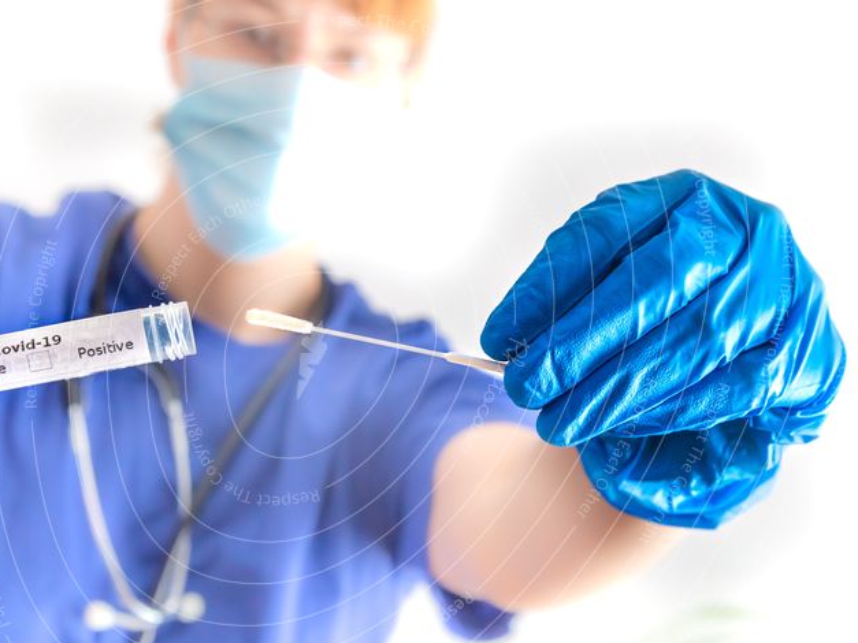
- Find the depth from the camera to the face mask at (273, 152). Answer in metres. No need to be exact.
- Approximately 0.79 metres.
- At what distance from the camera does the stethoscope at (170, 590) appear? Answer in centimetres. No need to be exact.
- Depth: 80 centimetres.
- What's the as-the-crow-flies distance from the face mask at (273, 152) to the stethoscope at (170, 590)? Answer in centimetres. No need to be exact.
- approx 27 centimetres
